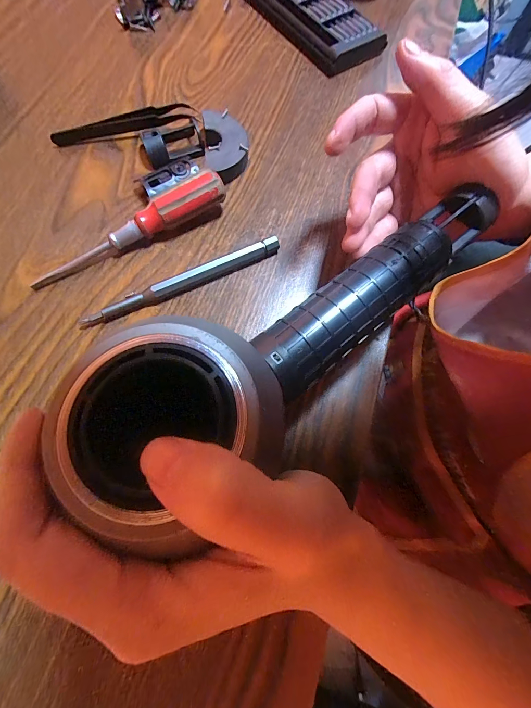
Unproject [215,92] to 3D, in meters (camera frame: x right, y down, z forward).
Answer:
(-0.044, -0.228, 0.274)

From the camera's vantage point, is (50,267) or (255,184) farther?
(255,184)

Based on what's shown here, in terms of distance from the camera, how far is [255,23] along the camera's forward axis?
1.010 feet

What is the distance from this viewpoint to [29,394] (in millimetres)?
186

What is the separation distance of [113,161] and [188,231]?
0.285ft

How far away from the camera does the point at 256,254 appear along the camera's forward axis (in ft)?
0.707

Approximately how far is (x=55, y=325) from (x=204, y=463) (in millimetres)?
179

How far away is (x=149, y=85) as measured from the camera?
269mm

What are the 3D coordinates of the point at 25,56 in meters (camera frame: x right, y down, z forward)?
(-0.201, -0.249, 0.264)

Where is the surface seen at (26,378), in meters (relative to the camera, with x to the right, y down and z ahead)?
(-0.143, 0.015, 0.189)

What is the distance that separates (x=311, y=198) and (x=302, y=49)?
0.172m

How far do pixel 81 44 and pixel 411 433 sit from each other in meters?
0.469

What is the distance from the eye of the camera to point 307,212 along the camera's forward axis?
0.239 m

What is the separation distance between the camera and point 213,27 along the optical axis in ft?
0.993

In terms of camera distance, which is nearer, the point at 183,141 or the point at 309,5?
the point at 183,141

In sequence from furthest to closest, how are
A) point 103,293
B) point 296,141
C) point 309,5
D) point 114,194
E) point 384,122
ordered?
point 309,5
point 296,141
point 114,194
point 103,293
point 384,122

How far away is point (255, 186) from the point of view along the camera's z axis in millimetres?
244

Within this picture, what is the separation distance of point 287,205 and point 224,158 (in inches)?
2.29

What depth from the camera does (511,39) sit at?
3.965 ft

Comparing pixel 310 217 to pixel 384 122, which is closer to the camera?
pixel 384 122

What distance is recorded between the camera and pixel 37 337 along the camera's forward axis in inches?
7.79

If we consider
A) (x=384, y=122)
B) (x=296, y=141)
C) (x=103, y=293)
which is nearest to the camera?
(x=384, y=122)

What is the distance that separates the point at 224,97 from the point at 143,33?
0.115 meters
